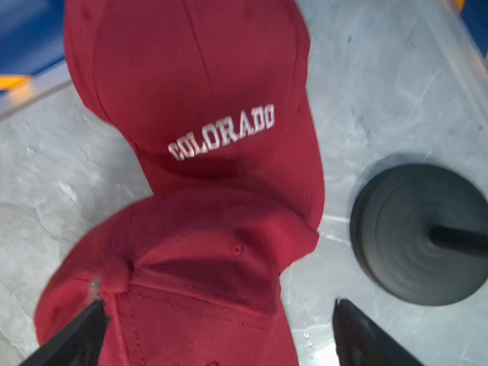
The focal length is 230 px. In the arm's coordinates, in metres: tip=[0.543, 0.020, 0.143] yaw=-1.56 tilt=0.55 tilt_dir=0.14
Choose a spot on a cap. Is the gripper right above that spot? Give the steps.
Cap: pixel (186, 260)
Spot straight below the gripper: (225, 288)
Error right in the image: about -0.021 m
Error up in the image: about 0.014 m
Image right, in the arm's axes = (cos(yaw), sin(yaw)) = (cos(-1.56), sin(-1.56)) = (0.011, -1.000)
Image up, in the arm's axes = (-sin(yaw), cos(yaw)) = (1.000, 0.011)
Move = error right * image right + error up * image up = -0.021 * (0.011, -1.000) + 0.014 * (1.000, 0.011) = (0.014, 0.021) m
Target = tip + move = (0.543, 0.020) + (0.014, 0.021) = (0.557, 0.041) m
Length of the move = sqrt(0.014^2 + 0.021^2) = 0.025 m
Lined up (within 0.02 m)? 0.025 >= 0.02, so no
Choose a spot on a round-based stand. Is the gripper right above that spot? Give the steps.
Round-based stand: pixel (414, 198)
Spot straight below the gripper: (225, 288)
Error right in the image: about 0.155 m
Error up in the image: about 0.046 m
Image right, in the arm's axes = (cos(yaw), sin(yaw)) = (cos(-1.56), sin(-1.56)) = (0.011, -1.000)
Image up, in the arm's axes = (-sin(yaw), cos(yaw)) = (1.000, 0.011)
Move = error right * image right + error up * image up = 0.155 * (0.011, -1.000) + 0.046 * (1.000, 0.011) = (0.048, -0.154) m
Target = tip + move = (0.543, 0.020) + (0.048, -0.154) = (0.591, -0.134) m
Length of the move = sqrt(0.048^2 + (-0.154)^2) = 0.161 m
Lined up (within 0.02 m)? 0.161 >= 0.02, so no
